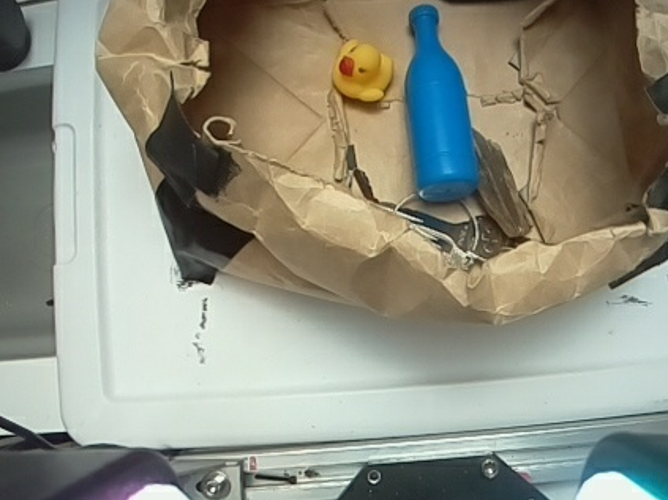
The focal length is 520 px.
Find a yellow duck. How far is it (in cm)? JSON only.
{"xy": [362, 70], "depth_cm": 30.4}
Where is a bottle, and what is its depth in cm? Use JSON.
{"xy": [439, 108], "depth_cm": 29.1}
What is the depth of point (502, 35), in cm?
31.8
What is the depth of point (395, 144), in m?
0.315
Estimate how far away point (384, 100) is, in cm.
31.7
